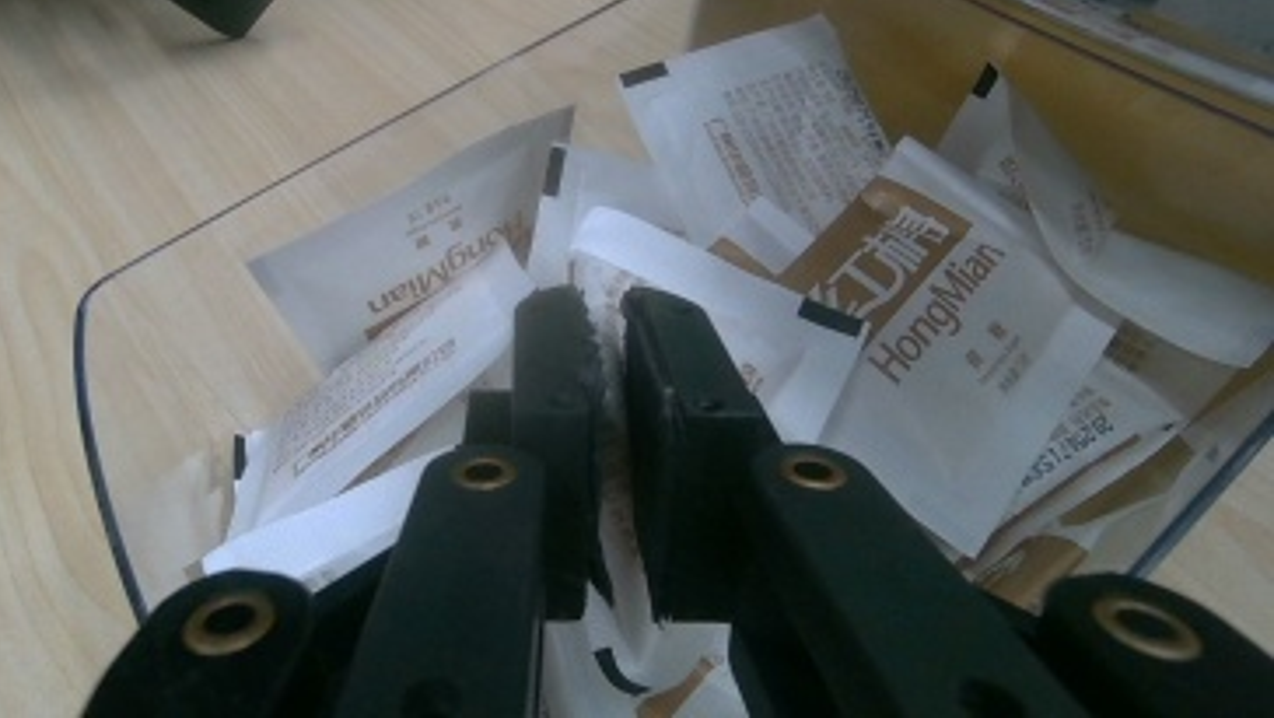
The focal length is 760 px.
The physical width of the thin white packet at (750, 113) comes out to 4.5 cm.
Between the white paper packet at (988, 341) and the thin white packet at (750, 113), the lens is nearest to the white paper packet.
